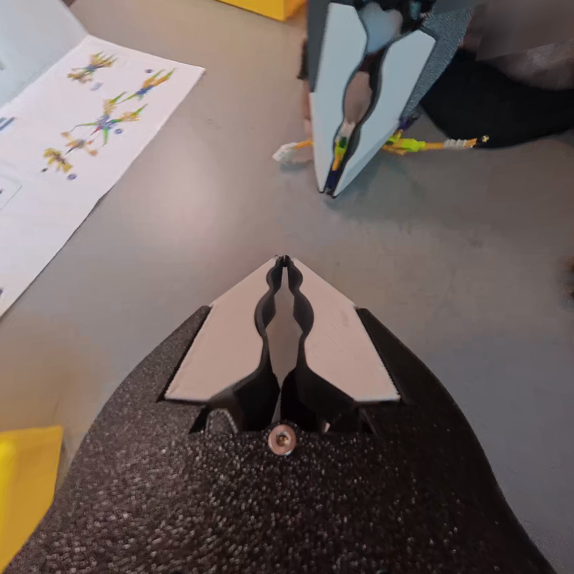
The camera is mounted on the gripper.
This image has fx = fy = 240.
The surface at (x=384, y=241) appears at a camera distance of 0.20 m.
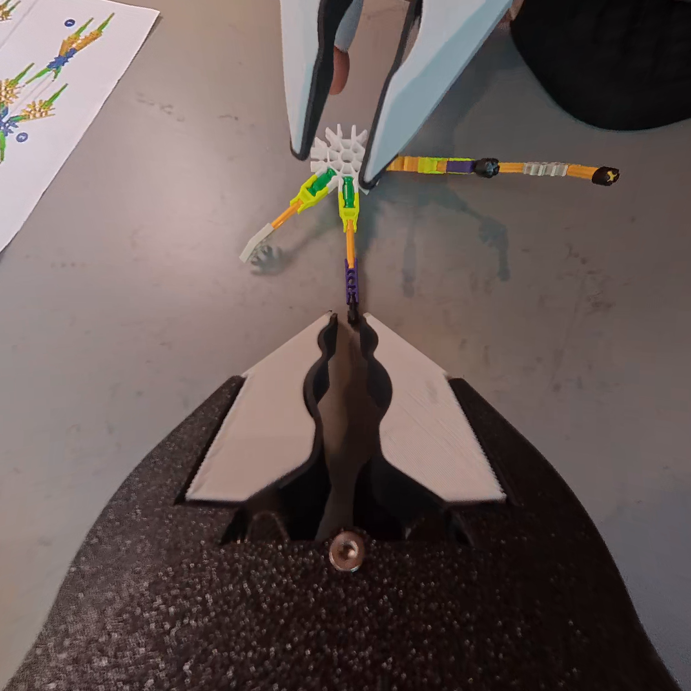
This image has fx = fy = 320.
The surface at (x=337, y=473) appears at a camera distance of 0.14 m.
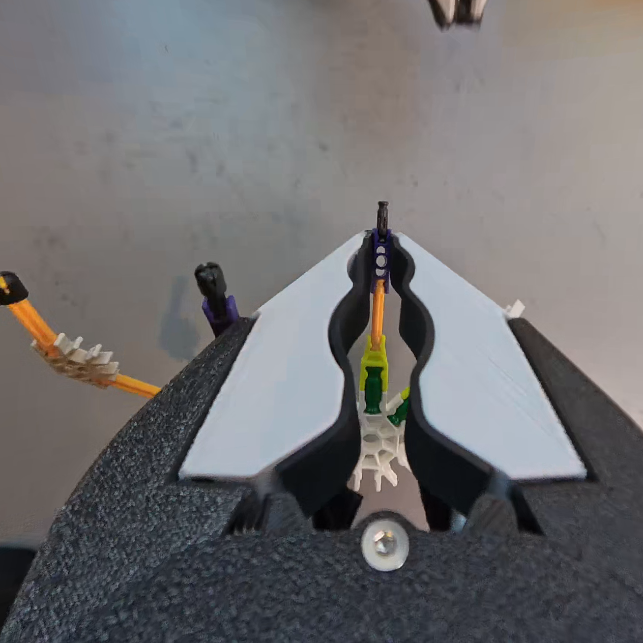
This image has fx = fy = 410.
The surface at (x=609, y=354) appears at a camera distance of 0.17 m.
